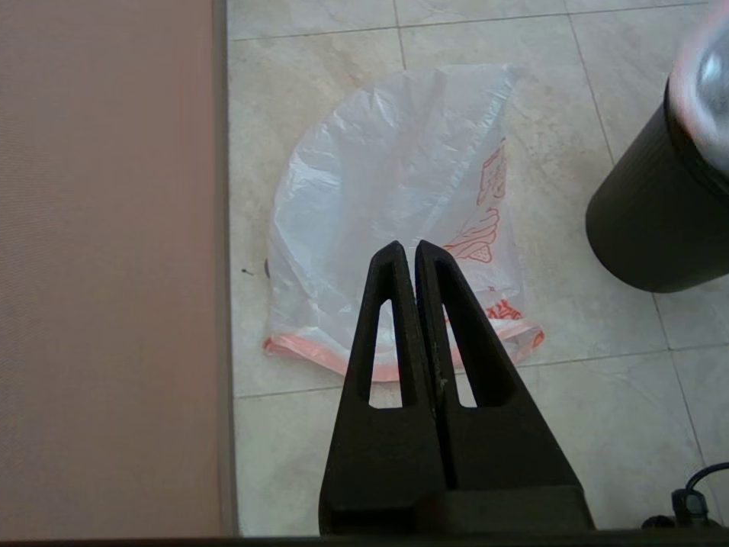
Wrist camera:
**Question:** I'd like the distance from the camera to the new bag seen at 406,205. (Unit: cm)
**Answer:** Approximately 55.2 centimetres.

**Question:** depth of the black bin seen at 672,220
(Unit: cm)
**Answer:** Approximately 55.7 centimetres.

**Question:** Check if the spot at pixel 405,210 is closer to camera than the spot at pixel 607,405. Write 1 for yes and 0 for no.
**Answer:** 1

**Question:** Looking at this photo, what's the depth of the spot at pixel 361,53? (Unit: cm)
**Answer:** Approximately 90.4 centimetres.

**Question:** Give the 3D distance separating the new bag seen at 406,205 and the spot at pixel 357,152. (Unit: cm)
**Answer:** Approximately 10.0 centimetres.

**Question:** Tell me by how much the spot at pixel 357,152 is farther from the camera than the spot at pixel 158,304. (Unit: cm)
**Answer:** Approximately 13.9 centimetres.

